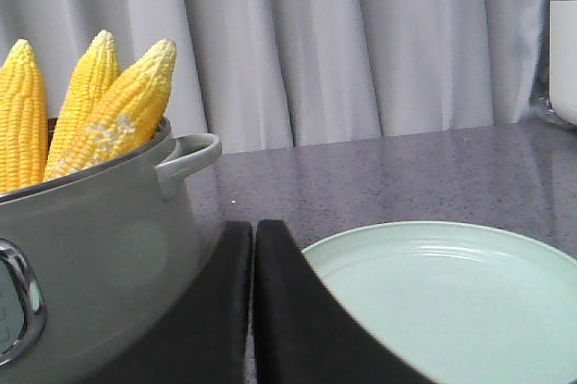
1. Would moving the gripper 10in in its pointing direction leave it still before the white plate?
no
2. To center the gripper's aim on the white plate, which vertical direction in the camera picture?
down
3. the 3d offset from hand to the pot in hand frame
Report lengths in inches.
4.5 to the left, 4.4 down, 5.6 forward
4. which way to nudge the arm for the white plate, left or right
right
